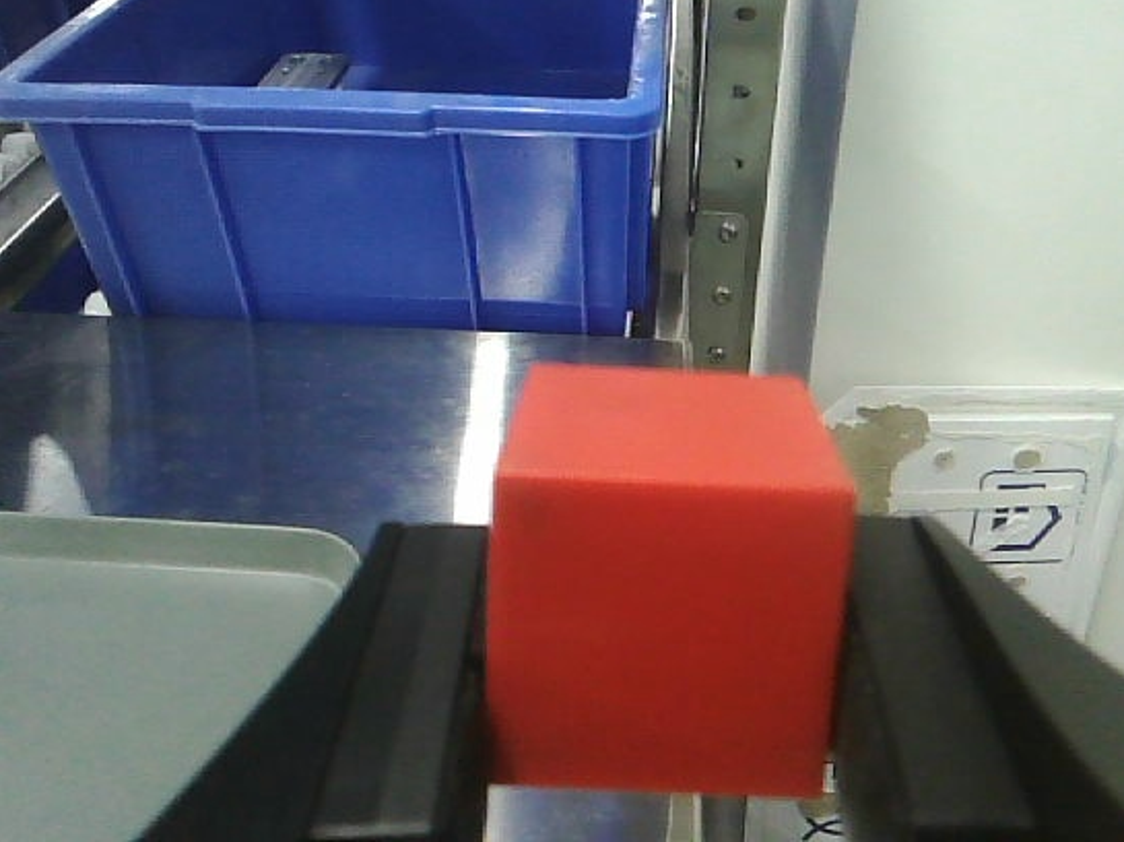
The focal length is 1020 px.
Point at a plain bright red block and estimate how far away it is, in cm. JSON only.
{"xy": [671, 531], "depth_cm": 8.9}
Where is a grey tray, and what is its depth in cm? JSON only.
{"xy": [145, 634], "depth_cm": 37.5}
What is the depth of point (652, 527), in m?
0.089
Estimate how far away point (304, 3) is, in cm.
90.5
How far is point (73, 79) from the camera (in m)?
0.573
